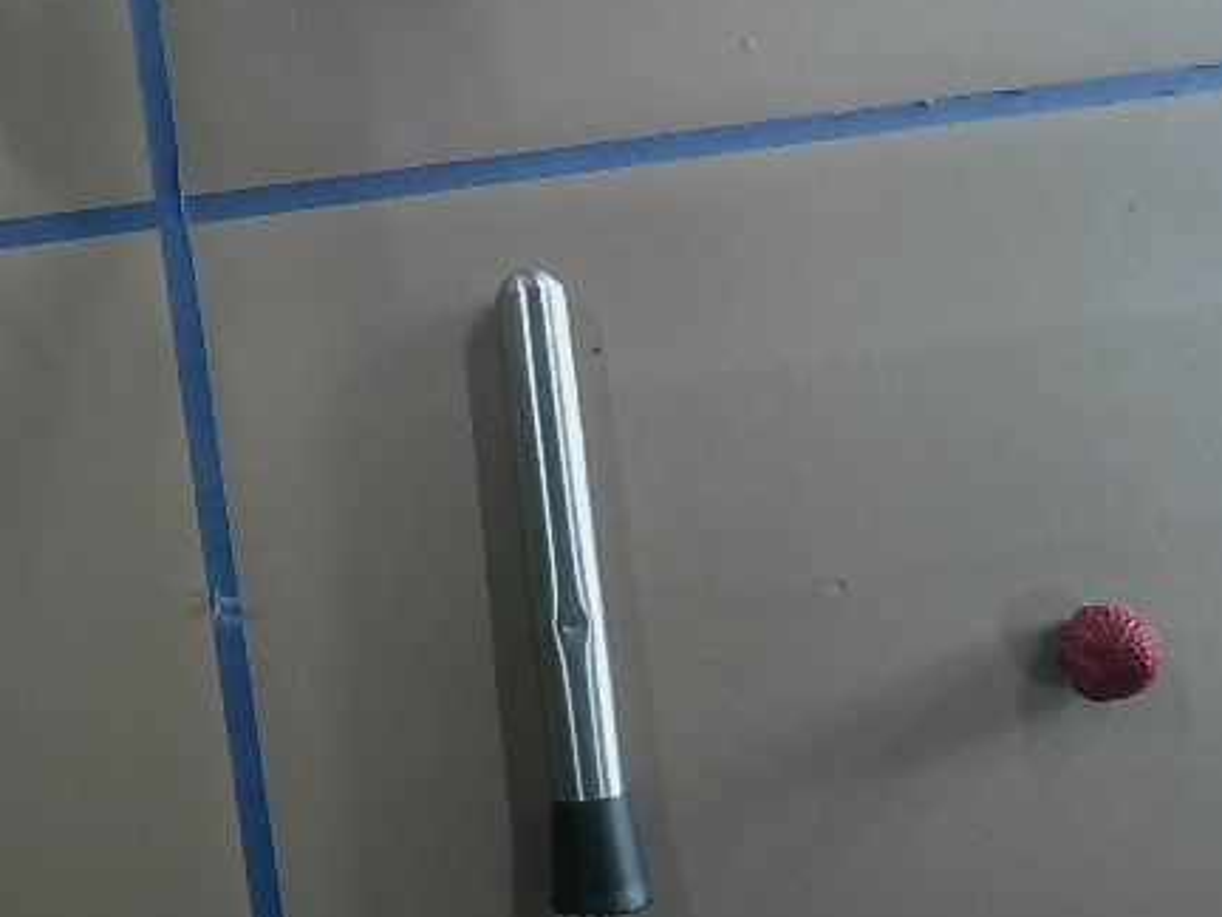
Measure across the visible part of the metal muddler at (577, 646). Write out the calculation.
True size ≈ 20.6 cm
Endpoints: (544, 272), (602, 914)
Apparent size = sqrt((602 - 544)^2 + (914 - 272)^2) = 645 px
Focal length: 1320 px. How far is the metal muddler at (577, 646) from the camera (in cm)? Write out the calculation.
Distance = focal length * true size / apparent size = 1320 * 20.6 / 645 = 42.2 cm
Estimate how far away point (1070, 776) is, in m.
0.447
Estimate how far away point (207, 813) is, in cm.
42.9
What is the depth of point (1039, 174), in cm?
46.6
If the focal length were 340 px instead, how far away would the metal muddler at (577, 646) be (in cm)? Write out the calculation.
Distance = focal length * true size / apparent size = 340 * 20.6 / 645 = 10.9 cm
